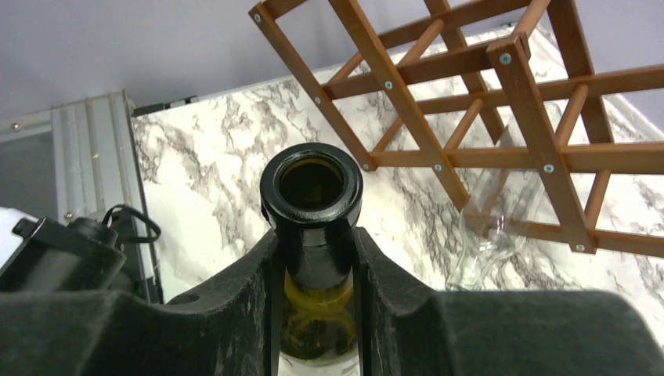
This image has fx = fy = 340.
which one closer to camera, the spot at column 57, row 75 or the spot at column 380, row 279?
The spot at column 380, row 279 sits closer.
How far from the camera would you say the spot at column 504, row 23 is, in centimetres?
Maybe 66.0 cm.
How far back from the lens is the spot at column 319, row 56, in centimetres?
Looks like 55.5 cm.
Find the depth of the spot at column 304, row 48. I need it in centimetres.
It's 53.3 cm away.
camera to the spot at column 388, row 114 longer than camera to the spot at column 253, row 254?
yes
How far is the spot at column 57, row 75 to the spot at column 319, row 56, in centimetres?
Around 35.9 cm, point to point.
